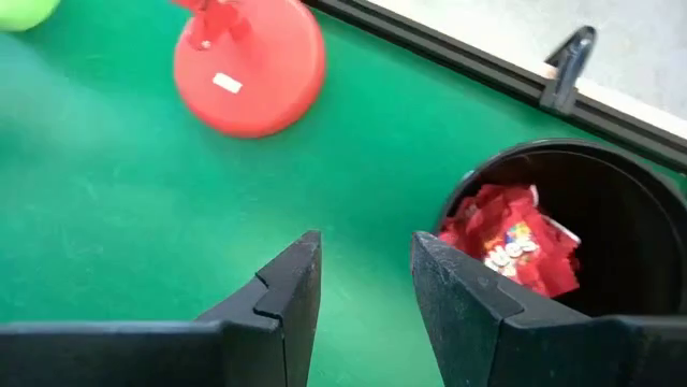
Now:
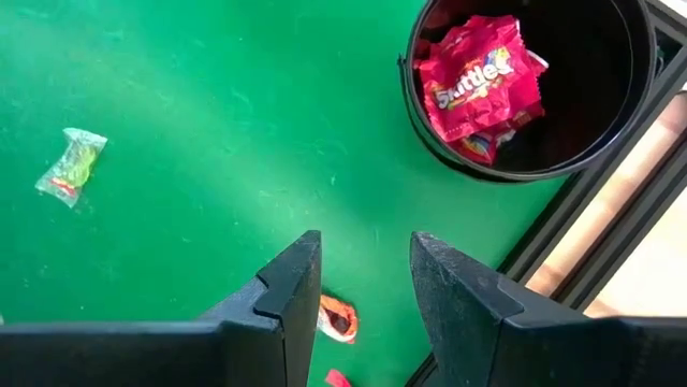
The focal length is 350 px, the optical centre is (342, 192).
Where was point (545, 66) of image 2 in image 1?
[577, 241]
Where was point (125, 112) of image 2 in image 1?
[129, 304]
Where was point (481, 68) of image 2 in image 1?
[503, 247]
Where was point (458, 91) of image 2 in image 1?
hidden
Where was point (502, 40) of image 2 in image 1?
[519, 214]
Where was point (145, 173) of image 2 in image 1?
hidden
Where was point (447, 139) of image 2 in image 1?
hidden
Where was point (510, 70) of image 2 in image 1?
[535, 246]
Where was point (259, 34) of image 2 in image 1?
[260, 209]
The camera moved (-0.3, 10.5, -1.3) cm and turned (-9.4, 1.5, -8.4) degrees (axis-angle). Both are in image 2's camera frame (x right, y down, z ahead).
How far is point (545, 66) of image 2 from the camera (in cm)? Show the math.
Same point in image 1: (577, 241)
Lens distortion: small
Without the rotation = (577, 241) rotated by (9.4, -1.5, 8.4) degrees = (555, 215)
Shift in y = 215 - 66 = 149 px
Pixels from centre = 215 - 192 = 23 px
Depth = (focal length × move down - pixels from centre × move ahead) / shift = (350 × 10.5 - 23 × (-1.3)) / 149 = (3675 - (-29.9)) / 149 = 3704.9 / 149 = 24.9 cm
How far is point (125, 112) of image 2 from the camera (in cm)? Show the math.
Same point in image 1: (129, 304)
Lens distortion: small
Without the rotation = (129, 304) rotated by (9.4, -1.5, 8.4) degrees = (113, 213)
Shift in y = 213 - 112 = 101 px
Pixels from centre = 213 - 192 = 21 px
Depth = (focal length × move down - pixels from centre × move ahead) / shift = (350 × 10.5 - 21 × (-1.3)) / 101 = (3675 - (-27.3)) / 101 = 3702.3 / 101 = 36.7 cm
